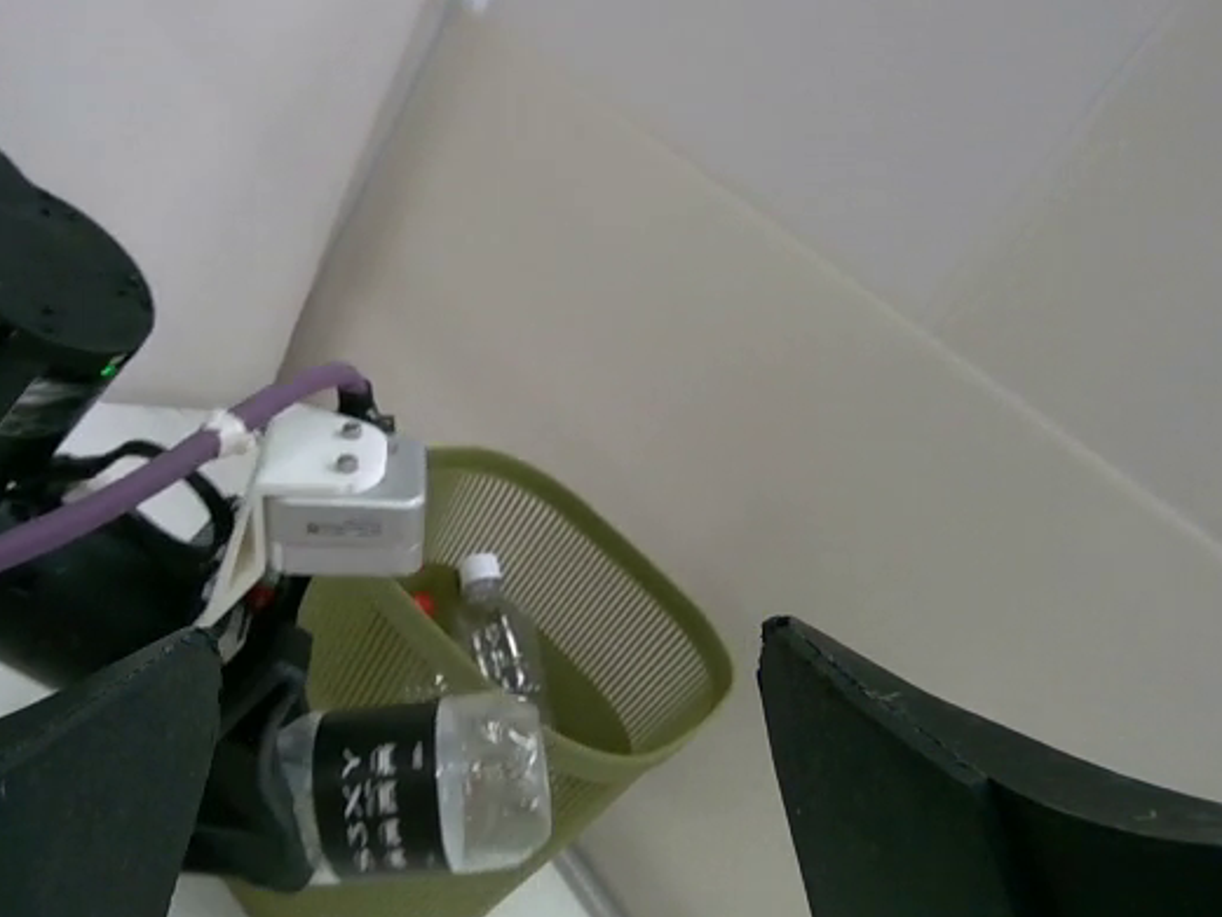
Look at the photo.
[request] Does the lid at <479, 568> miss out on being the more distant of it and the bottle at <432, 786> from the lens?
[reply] No.
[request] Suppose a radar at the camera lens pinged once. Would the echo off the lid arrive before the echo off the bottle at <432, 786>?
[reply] No.
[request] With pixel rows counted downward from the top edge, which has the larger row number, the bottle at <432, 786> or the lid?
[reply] The bottle.
